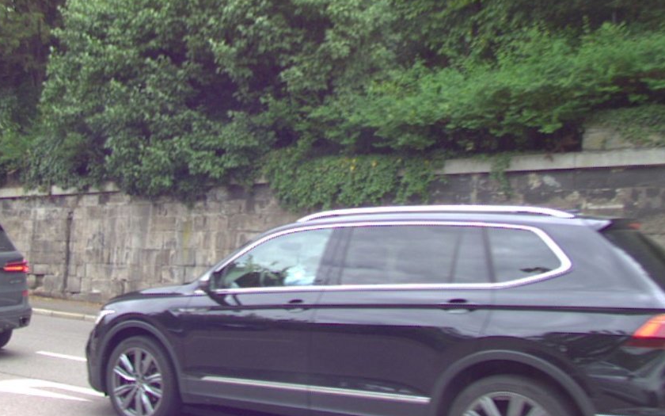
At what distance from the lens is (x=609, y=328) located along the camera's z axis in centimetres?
444

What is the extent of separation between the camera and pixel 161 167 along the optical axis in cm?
1394

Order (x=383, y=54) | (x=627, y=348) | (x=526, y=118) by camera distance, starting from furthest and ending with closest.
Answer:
1. (x=383, y=54)
2. (x=526, y=118)
3. (x=627, y=348)

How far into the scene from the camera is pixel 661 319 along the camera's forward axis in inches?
175

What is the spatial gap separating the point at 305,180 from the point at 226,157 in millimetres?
2684

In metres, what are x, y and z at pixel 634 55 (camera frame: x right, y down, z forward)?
(3.61, -1.82, 10.88)

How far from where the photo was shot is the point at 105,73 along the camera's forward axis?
47.0 feet

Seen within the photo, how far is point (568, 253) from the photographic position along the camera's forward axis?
480 centimetres

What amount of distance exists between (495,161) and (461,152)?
66cm

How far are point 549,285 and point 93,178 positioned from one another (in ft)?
41.0

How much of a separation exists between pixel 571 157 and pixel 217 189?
226 inches

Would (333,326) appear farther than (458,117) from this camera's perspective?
No

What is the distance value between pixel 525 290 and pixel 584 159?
267 inches

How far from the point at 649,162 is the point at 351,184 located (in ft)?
12.9

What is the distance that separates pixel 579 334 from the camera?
453 centimetres

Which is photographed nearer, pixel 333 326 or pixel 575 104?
pixel 333 326

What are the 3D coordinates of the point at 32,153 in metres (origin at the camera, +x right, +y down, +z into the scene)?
(-6.50, -1.19, 16.43)

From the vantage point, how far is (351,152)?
41.6 ft

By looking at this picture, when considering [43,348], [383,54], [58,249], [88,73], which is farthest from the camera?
[58,249]

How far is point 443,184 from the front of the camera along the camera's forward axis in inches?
476

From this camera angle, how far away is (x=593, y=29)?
41.8ft

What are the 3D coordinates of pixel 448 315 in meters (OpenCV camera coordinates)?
(0.64, 0.61, 4.81)
